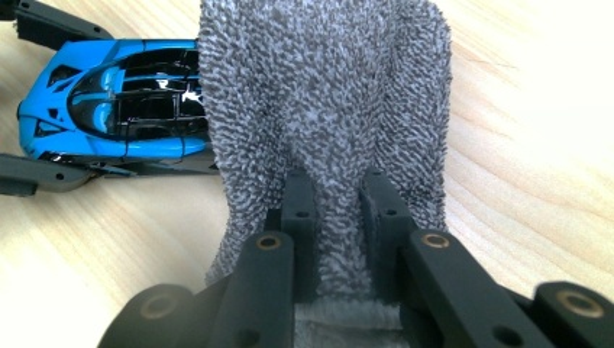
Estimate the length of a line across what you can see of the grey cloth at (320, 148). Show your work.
Actual span ≈ 7.1 cm
Edge pixels: (213, 148), (445, 148)
Span in the image = 445 − 213 = 232 px
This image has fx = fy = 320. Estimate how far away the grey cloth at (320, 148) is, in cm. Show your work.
Distance from the camera = focal length × actual span / span in the image = 320 × 7.1 / 232 = 9.8 cm
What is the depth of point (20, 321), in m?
0.137
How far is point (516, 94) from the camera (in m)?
0.162
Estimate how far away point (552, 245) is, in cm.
13.9
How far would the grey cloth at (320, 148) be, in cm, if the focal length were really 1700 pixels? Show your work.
Distance from the camera = focal length × actual span / span in the image = 1700 × 7.1 / 232 = 52.0 cm
